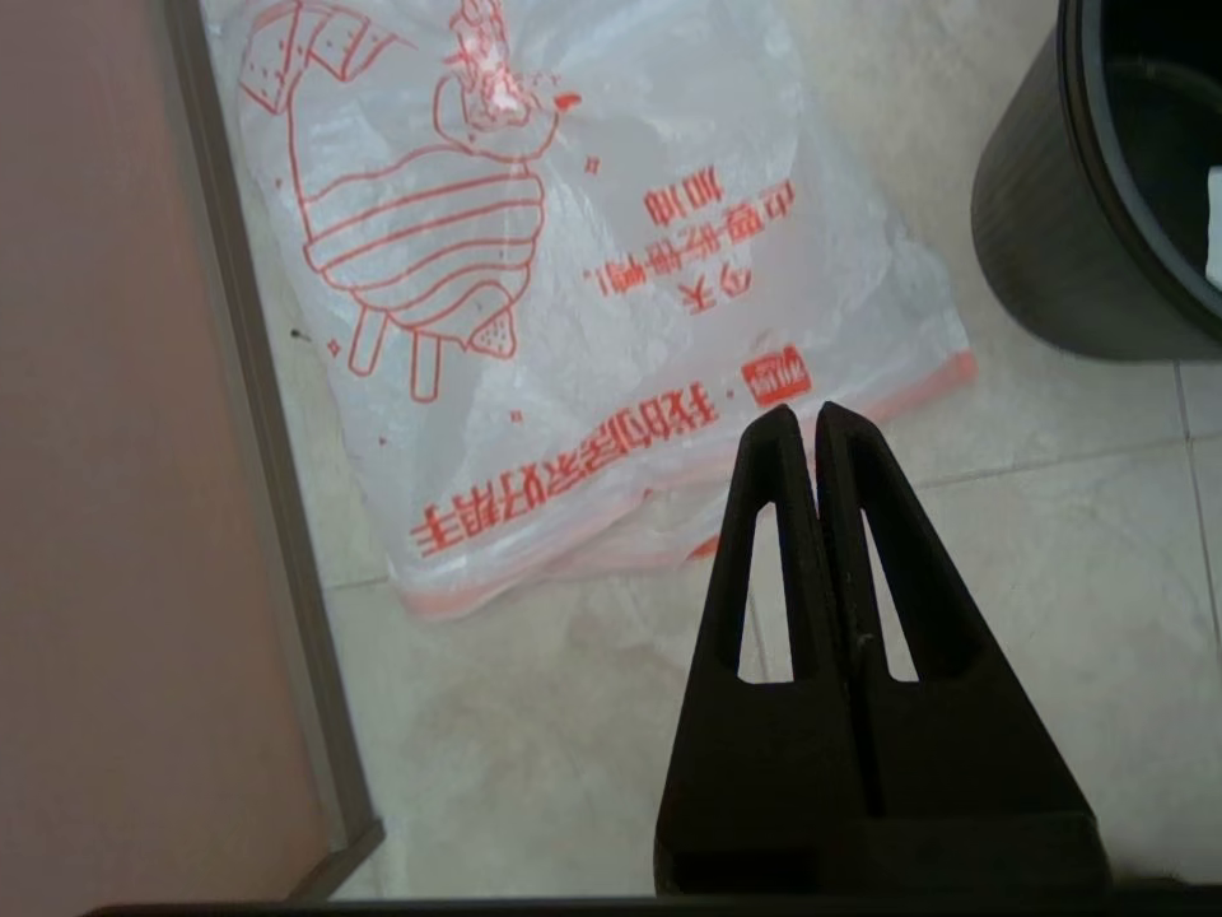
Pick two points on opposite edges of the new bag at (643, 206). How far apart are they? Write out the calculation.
True size: about 33.5 cm
Edge pixels: (303, 337), (834, 134)
Size in the image = sqrt((834 - 303)^2 + (337 - 134)^2) = 568 px
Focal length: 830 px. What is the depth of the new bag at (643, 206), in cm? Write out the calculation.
Distance from the camera = focal length * true size / size in the image = 830 * 33.5 / 568 = 49.0 cm
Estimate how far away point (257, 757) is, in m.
0.530
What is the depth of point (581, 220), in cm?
51.4
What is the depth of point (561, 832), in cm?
58.5
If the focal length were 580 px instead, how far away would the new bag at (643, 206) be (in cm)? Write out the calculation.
Distance from the camera = focal length * true size / size in the image = 580 * 33.5 / 568 = 34.2 cm
